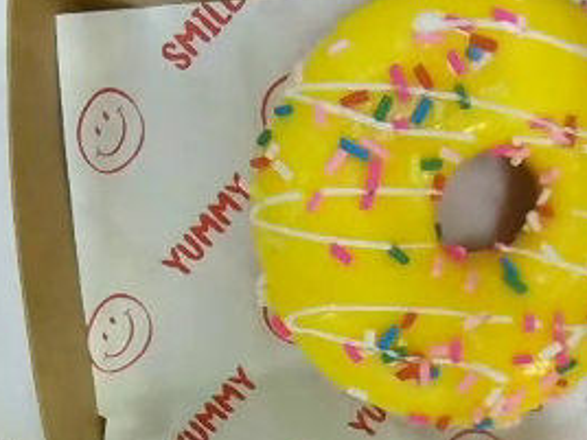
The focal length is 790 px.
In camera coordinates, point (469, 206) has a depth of 177 mm.
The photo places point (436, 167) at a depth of 145 mm.
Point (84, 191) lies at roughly 167 mm from the camera.
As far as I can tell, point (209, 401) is 183 mm from the camera.
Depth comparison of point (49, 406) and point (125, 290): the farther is point (125, 290).
